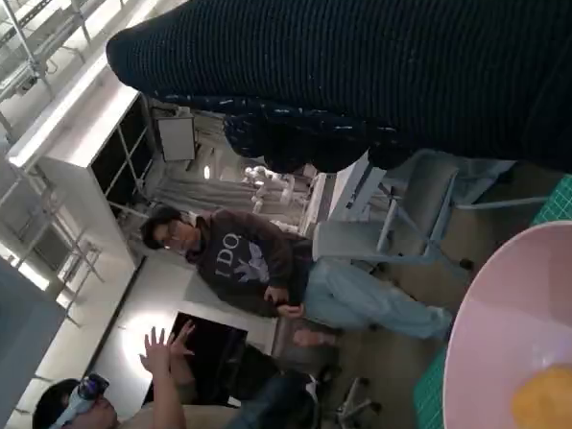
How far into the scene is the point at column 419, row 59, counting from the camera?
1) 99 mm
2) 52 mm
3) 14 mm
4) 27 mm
1) 99 mm

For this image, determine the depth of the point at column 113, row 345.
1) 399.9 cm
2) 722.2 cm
1) 399.9 cm

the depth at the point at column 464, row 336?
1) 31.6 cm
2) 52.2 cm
1) 31.6 cm

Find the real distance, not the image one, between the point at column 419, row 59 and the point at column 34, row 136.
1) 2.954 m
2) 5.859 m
1) 2.954 m

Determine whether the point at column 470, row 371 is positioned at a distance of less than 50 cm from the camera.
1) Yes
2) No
1) Yes

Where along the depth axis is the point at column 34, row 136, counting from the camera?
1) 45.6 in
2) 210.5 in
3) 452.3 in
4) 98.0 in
4) 98.0 in

